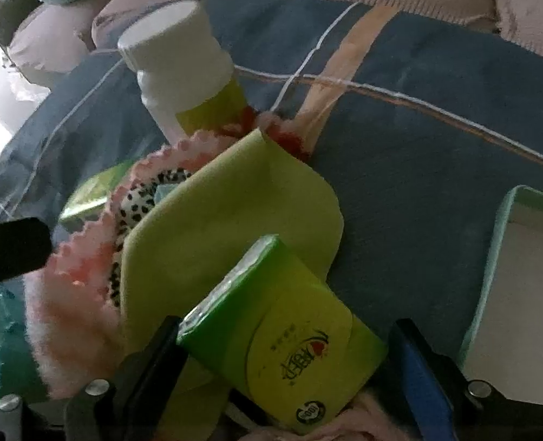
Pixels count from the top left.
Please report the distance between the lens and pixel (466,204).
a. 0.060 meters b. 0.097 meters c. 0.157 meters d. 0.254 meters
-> c
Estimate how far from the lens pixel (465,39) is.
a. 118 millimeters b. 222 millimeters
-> b
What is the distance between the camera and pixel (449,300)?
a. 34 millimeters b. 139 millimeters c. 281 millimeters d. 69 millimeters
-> b
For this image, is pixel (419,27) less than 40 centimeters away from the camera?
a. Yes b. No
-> a
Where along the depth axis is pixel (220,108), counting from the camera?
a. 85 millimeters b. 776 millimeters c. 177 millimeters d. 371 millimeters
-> c
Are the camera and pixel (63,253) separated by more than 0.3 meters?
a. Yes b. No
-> b
